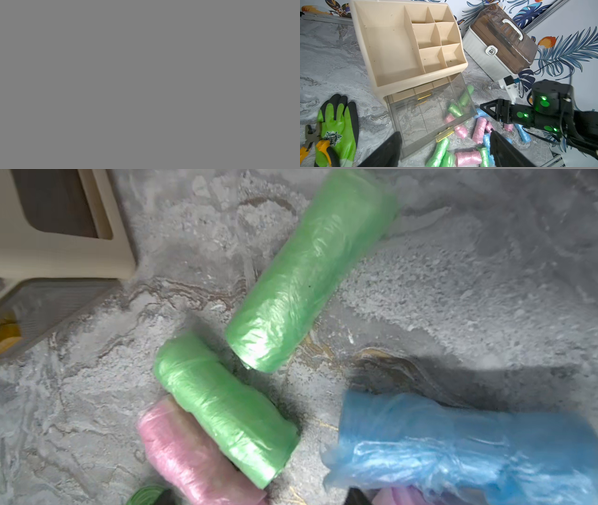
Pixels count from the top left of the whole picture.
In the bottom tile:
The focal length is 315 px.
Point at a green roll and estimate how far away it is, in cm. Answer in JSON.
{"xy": [221, 423], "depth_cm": 18.7}
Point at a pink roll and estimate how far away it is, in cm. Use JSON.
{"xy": [201, 481], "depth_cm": 20.0}
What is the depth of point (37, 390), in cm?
31.9
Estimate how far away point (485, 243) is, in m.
0.15
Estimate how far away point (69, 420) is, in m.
0.30
